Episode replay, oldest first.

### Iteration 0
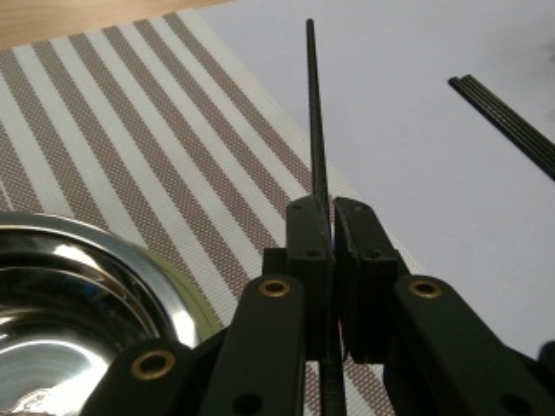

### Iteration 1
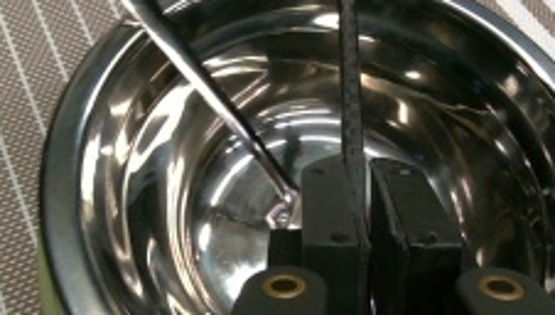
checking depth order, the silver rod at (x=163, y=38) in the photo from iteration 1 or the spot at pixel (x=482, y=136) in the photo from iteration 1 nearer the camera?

The silver rod at (x=163, y=38) in the photo from iteration 1.

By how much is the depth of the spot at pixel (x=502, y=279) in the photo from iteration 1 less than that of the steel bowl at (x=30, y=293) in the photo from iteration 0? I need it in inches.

3.0 inches.


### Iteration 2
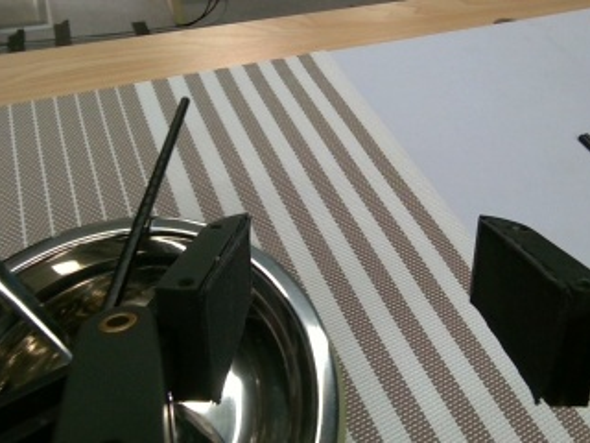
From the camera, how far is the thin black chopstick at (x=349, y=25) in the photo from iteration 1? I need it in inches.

5.0 inches.

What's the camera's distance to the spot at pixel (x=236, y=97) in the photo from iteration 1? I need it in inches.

6.5 inches.

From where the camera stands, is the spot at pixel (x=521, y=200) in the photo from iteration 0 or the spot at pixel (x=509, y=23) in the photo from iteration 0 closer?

The spot at pixel (x=521, y=200) in the photo from iteration 0.

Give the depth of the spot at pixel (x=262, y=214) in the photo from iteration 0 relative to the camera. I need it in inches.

8.2 inches.

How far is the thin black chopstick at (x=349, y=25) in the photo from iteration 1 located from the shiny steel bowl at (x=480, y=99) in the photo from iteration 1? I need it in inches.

2.2 inches.

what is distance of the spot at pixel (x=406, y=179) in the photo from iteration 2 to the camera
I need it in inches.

10.0 inches.

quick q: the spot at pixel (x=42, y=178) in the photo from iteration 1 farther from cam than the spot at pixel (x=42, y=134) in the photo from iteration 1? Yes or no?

No.

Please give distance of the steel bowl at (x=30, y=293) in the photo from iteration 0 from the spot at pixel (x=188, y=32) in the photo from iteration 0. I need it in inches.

8.4 inches.

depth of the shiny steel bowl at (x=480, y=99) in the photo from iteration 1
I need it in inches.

6.2 inches.

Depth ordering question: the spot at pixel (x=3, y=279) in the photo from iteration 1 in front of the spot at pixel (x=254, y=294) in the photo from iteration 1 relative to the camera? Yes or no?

No.

